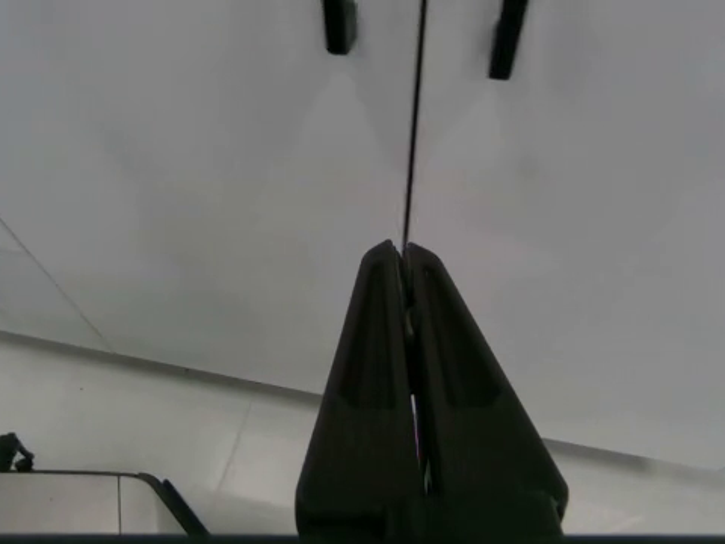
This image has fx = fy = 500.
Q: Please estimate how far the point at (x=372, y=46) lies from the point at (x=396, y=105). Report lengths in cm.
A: 3.7 cm
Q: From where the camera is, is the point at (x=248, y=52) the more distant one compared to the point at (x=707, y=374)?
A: no
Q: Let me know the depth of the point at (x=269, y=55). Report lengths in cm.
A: 25.7 cm
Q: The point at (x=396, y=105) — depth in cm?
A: 27.1 cm
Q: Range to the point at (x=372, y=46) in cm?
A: 24.4 cm
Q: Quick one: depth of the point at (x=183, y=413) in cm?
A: 72.4 cm
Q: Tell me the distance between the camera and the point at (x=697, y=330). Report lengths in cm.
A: 38.8 cm
